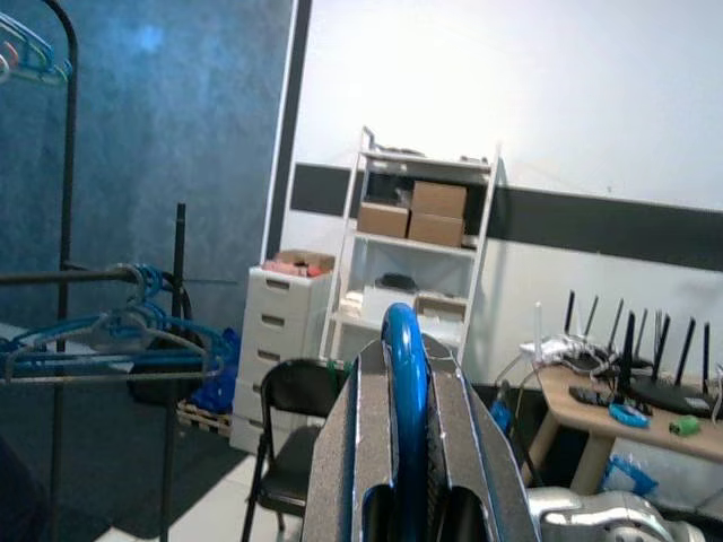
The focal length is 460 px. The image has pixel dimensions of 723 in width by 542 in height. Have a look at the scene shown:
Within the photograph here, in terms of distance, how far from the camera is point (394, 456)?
0.07m

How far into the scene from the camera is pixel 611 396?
3.440 feet

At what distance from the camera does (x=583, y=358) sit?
1.27m

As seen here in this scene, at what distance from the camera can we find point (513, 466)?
0.07 meters

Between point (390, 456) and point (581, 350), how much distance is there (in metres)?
1.40

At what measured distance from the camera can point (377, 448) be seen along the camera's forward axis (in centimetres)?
7.0

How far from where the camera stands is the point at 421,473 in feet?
0.26

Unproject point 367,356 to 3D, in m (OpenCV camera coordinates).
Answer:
(0.001, 0.018, 0.093)

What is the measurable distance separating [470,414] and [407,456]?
0.043 ft

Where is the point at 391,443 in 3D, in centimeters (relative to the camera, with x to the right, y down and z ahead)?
(0.4, 2.7, 7.1)

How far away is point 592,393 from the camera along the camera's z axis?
1.04m

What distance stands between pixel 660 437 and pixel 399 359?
1.04 m

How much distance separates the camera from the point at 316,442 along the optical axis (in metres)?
0.08

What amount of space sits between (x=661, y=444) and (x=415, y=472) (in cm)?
104.7

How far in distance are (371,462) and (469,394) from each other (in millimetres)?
24

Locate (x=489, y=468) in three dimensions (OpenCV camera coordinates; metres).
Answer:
(0.020, 0.031, 0.070)

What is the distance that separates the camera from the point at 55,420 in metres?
0.85
